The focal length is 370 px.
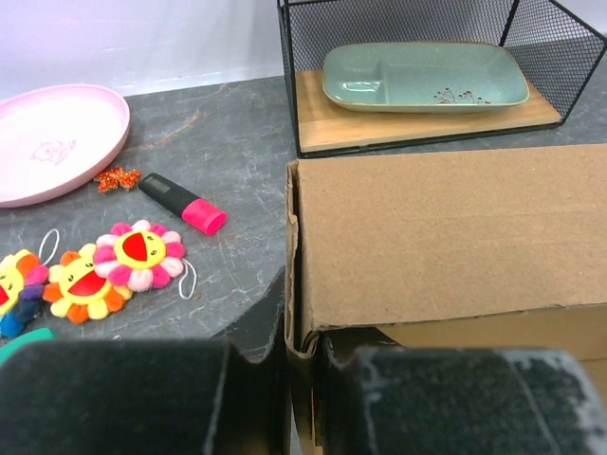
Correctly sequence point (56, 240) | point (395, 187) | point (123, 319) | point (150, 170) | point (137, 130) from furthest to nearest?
point (137, 130) → point (150, 170) → point (56, 240) → point (123, 319) → point (395, 187)

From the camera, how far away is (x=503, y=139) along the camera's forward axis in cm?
40.2

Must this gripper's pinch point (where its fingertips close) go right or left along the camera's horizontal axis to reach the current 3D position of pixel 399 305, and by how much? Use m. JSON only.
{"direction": "right", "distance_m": 0.020}

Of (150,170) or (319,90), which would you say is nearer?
(150,170)

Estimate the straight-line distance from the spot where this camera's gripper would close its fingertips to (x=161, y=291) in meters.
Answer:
0.199

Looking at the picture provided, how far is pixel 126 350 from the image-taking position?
3.5 centimetres

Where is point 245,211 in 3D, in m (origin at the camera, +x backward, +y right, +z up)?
(-0.354, -0.060, 0.016)

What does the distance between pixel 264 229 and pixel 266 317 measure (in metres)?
0.248

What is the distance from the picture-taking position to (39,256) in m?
0.315

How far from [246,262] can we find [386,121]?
0.714 feet

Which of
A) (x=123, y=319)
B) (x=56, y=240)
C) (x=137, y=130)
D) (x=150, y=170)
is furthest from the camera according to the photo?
(x=137, y=130)

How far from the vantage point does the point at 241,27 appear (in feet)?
1.553

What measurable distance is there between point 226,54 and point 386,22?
212mm

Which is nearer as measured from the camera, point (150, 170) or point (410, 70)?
point (150, 170)

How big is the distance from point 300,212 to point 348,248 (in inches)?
0.75

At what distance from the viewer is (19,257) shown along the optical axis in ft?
0.991

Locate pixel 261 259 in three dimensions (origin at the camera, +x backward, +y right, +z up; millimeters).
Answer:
(-320, -41, -26)

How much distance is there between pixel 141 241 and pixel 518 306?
298 millimetres

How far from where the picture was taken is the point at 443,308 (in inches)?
2.93

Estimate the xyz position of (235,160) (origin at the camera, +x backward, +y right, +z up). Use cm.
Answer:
(-40.0, -7.9, 7.3)

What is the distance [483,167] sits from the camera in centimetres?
10.4

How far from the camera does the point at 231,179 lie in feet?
1.254

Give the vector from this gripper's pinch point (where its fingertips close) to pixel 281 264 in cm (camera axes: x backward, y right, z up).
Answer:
(-16.5, -2.2, -1.2)

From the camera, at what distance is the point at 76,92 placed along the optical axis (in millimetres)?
457

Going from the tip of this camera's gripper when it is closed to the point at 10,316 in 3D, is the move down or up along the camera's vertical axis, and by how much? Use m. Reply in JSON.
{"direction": "down", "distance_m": 0.048}

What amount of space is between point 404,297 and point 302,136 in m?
0.340

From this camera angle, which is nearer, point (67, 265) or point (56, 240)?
point (67, 265)
